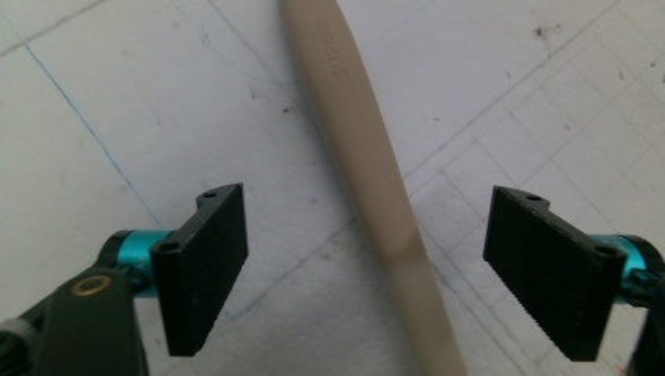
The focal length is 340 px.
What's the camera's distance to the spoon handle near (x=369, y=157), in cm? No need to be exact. ~10 centimeters
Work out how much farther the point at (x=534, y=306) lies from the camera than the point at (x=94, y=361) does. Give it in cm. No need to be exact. ~3 centimeters
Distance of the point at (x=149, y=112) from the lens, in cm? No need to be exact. ~12 centimeters
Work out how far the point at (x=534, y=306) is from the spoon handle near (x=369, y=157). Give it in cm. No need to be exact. ~6 centimeters
